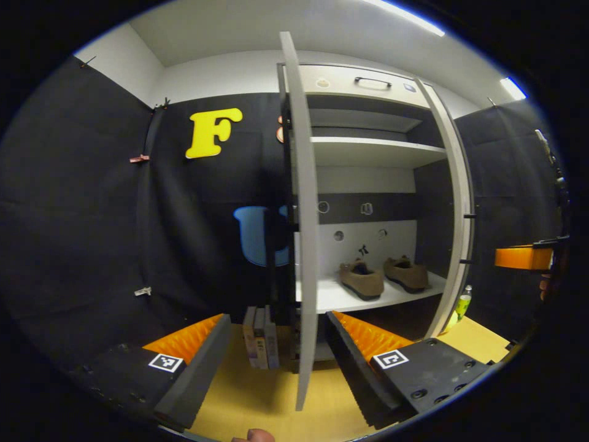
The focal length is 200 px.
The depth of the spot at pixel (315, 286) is 17 cm.
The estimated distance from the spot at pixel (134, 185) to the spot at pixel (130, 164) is 12 cm.
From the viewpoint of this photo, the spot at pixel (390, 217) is 71 cm away.
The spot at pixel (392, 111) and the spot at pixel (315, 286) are 64 cm apart.
